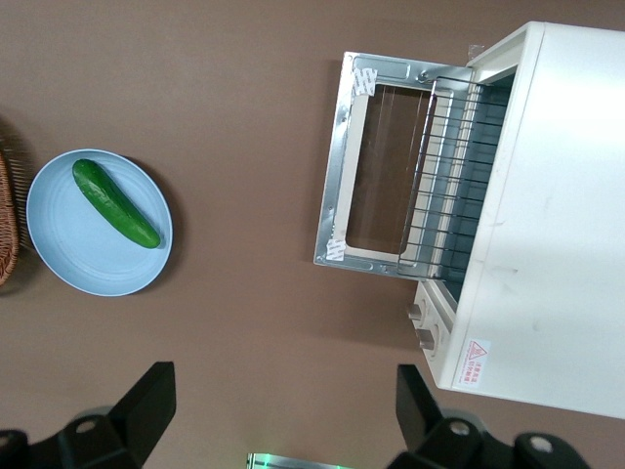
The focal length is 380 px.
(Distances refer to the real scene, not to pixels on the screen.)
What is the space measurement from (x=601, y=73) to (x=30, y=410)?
0.95 meters

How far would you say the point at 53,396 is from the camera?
0.67 metres

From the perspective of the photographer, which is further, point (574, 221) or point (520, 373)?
point (520, 373)

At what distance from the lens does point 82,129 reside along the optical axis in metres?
0.55

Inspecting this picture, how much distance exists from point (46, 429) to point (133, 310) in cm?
30.8

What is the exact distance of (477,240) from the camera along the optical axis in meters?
0.35

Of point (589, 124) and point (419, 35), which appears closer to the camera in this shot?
point (589, 124)

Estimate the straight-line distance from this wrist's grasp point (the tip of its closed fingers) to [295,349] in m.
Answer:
0.49

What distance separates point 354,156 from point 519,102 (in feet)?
0.73

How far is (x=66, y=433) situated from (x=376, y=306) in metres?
0.53

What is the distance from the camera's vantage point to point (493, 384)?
1.259ft

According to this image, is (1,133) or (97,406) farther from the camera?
(97,406)

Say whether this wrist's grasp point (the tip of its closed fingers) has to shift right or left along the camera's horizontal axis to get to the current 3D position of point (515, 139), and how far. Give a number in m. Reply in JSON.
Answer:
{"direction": "right", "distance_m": 0.183}

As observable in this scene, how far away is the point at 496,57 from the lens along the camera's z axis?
389 millimetres

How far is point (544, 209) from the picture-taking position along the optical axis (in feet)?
1.11

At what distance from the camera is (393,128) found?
0.53 meters

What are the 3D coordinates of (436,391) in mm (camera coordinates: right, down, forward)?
(198, 260, 624)

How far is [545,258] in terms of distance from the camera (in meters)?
0.35

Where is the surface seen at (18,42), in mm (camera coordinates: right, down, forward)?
(-424, -273, 530)

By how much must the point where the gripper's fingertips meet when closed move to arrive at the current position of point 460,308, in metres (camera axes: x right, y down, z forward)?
(0.150, 0.018, 0.211)

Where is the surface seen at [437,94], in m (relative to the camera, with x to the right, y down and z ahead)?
(0.153, -0.180, 0.478)

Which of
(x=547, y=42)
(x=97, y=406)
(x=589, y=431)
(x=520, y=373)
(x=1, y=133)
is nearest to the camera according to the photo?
(x=547, y=42)

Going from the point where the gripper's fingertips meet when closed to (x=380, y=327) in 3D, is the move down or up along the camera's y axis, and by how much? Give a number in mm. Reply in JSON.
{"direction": "down", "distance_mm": 96}

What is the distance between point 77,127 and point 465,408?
758 mm

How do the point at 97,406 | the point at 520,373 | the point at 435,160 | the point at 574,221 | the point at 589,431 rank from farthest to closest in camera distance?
1. the point at 97,406
2. the point at 589,431
3. the point at 435,160
4. the point at 520,373
5. the point at 574,221

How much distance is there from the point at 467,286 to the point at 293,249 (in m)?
0.29

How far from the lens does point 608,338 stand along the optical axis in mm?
363
